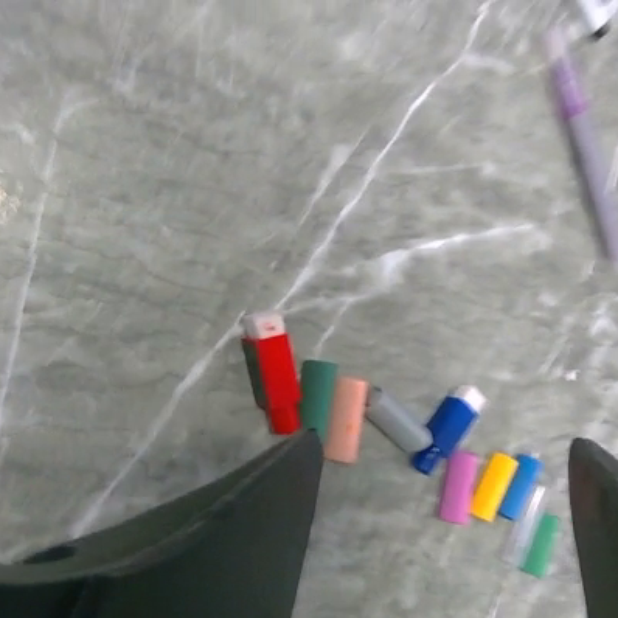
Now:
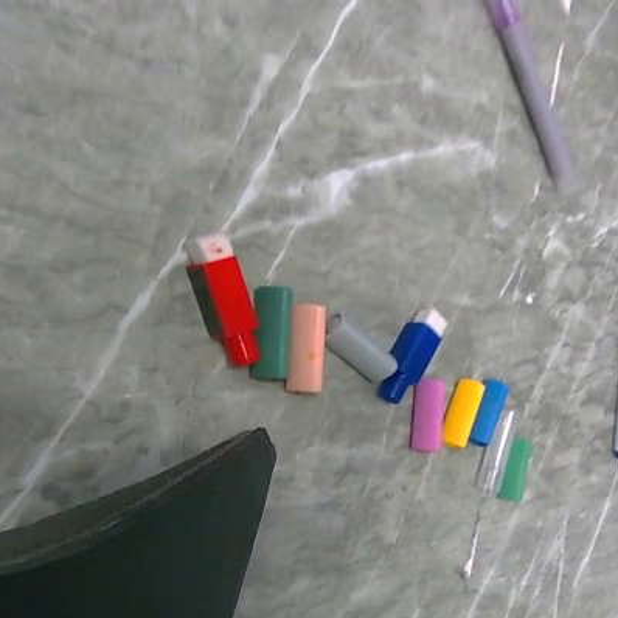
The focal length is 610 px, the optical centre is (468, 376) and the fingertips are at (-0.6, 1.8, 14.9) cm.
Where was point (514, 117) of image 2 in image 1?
[572, 200]
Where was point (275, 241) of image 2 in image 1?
[326, 317]
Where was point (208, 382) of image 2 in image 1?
[250, 446]
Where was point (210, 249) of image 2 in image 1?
[263, 327]
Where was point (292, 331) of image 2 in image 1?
[333, 403]
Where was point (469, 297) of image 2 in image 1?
[510, 373]
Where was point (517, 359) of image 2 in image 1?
[554, 434]
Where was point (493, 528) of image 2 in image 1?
[513, 600]
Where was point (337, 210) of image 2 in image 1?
[389, 288]
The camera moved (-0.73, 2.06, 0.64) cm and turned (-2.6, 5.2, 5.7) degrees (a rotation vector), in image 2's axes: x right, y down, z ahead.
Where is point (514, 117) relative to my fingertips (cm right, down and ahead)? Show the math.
Same point in image 1: (572, 200)
Lens distortion: small
Corrected for the turn = (572, 200) rotated by (2.6, -5.2, -5.7) degrees = (498, 165)
Parallax in y = 165 − 117 = 48 px
Pixels from centre = 165 − 376 = -211 px
Depth = (focal length × move down − pixels from centre × move ahead) ÷ parallax = (610 × 2.06 − (-211) × 0.64) ÷ 48 = (1256.6 − (-135.04)) ÷ 48 = 1391.64 ÷ 48 = 29.0 cm
Right of the camera = (x − centre x) × depth ÷ focal length = (514 − 468) × 29.0 ÷ 610 = 2.2 cm
Down from the camera = (y − centre y) × depth ÷ focal length = (117 − 376) × 29.0 ÷ 610 = -12.3 cm
From the fingertips = (right, down, depth) − fingertips = (2.2, -12.3, 29.0) − (-0.6, 1.8, 14.9) = (2.8, -14.1, 14.1) cm
Would the fingertips close on that exact spot? no
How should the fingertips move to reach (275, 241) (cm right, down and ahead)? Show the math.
Same point in image 1: (326, 317)
Lens distortion: small
Corrected for the turn = (326, 317) rotated by (2.6, -5.2, -5.7) degrees = (259, 305)
Parallax in y = 305 − 241 = 64 px
Pixels from centre = 305 − 376 = -71 px
Depth = (focal length × move down − pixels from centre × move ahead) ÷ parallax = (610 × 2.06 − (-71) × 0.64) ÷ 64 = (1256.6 − (-45.44)) ÷ 64 = 1302.04 ÷ 64 = 20.3 cm
Right of the camera = (x − centre x) × depth ÷ focal length = (275 − 468) × 20.3 ÷ 610 = -6.4 cm
Down from the camera = (y − centre y) × depth ÷ focal length = (241 − 376) × 20.3 ÷ 610 = -4.5 cm
From the fingertips = (right, down, depth) − fingertips = (-6.4, -4.5, 20.3) − (-0.6, 1.8, 14.9) = (-5.8, -6.3, 5.4) cm
Would the fingertips close on that exact spot? no
